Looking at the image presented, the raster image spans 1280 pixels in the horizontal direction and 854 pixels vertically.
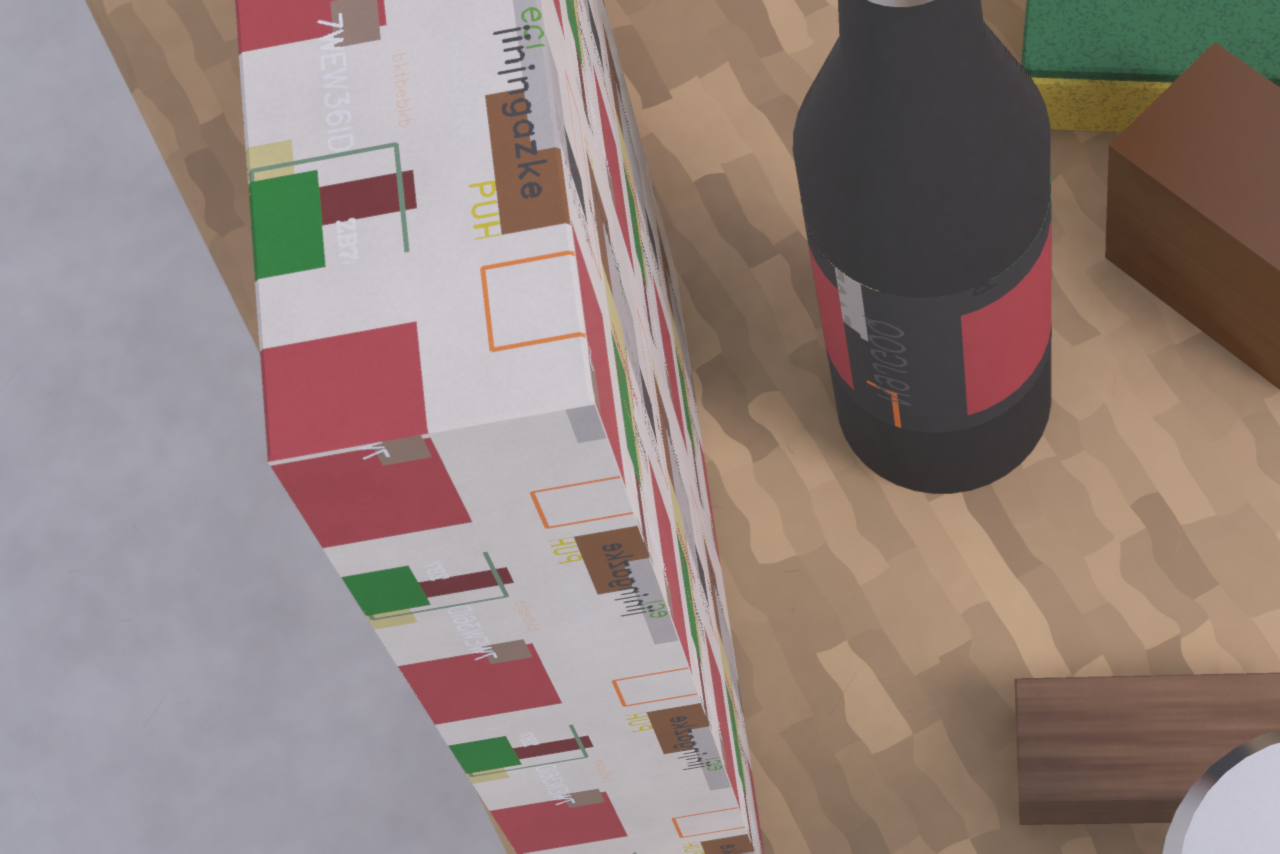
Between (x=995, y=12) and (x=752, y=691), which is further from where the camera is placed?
(x=995, y=12)

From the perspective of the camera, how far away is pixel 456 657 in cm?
51.6

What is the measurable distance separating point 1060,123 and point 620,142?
202 millimetres

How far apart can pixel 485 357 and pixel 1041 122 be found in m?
0.224

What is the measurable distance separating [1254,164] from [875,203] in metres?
0.141

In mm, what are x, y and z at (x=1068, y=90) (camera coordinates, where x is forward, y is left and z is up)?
(758, -121, 95)

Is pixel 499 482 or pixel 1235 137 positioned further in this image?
pixel 1235 137

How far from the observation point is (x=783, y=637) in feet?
2.376

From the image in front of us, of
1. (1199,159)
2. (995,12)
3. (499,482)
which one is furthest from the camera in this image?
(995,12)

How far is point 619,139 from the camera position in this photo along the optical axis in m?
0.616

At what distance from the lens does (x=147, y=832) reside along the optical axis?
1.393 m

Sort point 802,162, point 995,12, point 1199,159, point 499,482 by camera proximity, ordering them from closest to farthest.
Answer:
1. point 499,482
2. point 802,162
3. point 1199,159
4. point 995,12

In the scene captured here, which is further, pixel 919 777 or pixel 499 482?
pixel 919 777

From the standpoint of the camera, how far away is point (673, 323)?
711 mm

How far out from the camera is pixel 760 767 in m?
0.709

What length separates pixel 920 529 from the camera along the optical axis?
0.732 metres

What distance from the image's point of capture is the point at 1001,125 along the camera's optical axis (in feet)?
1.960

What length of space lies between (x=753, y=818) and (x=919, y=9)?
8.82 inches

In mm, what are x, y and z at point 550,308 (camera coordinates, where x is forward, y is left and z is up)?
(435, 15, 19)

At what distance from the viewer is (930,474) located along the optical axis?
724mm

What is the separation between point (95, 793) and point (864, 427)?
79.5 centimetres

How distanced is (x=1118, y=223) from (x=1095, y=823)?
165mm

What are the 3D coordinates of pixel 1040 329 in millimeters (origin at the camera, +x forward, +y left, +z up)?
(681, -102, 25)
